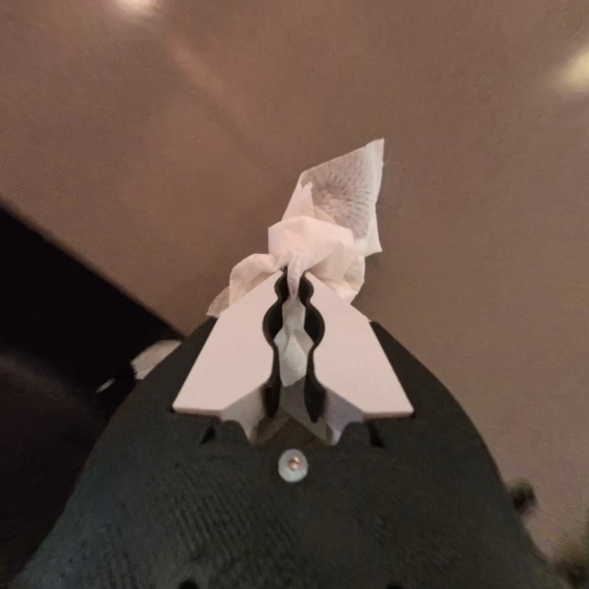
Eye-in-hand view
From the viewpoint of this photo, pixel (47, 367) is 21.8 cm away.
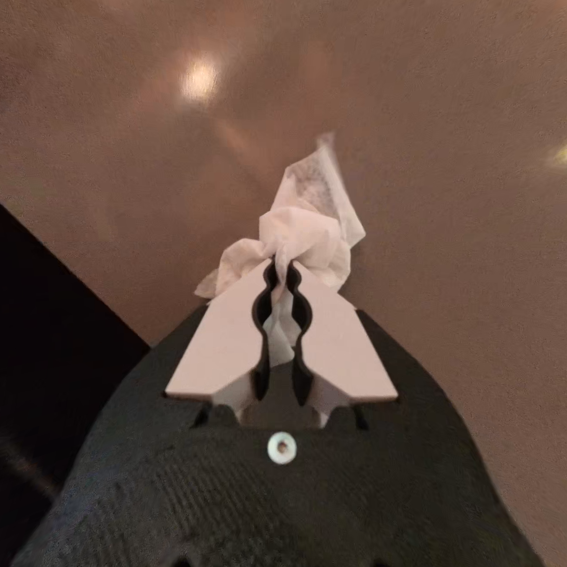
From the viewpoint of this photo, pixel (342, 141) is 15.5 cm away.
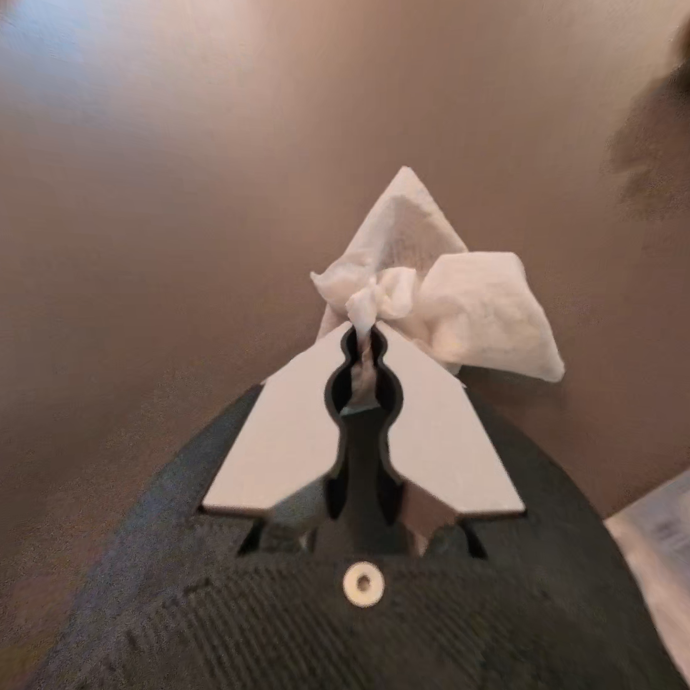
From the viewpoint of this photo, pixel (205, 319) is 18.7 cm away.
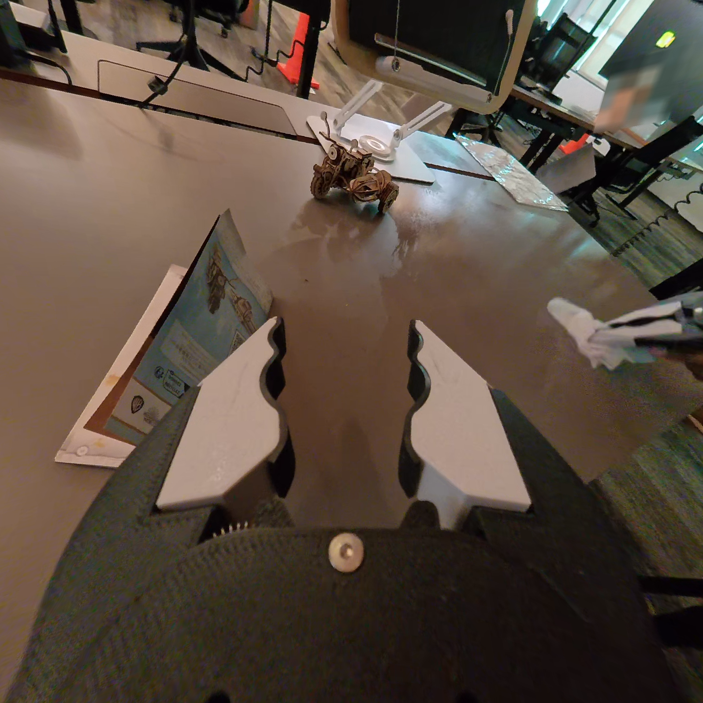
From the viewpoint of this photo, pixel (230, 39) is 260.6 cm away.
